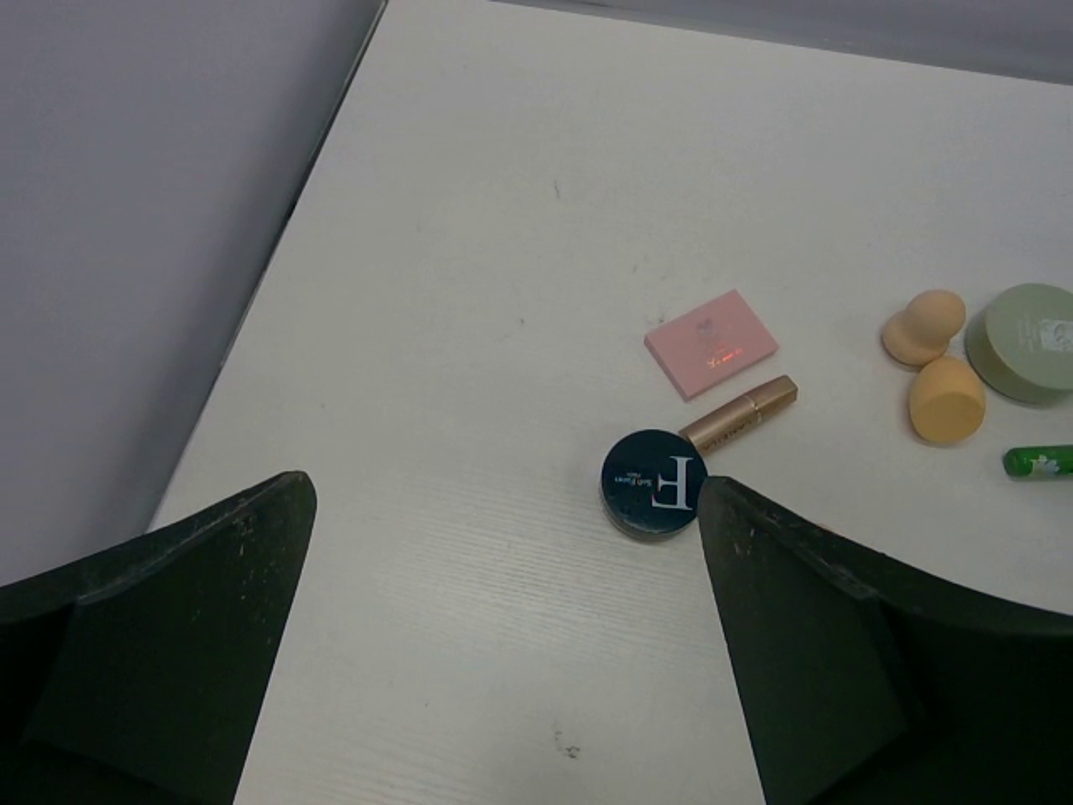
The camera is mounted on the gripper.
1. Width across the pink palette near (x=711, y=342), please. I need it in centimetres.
5.1 cm
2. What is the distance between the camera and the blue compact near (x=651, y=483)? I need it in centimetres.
38.3 cm
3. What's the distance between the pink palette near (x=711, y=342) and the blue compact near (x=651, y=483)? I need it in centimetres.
11.3 cm
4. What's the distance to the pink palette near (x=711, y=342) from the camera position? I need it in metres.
0.435 m
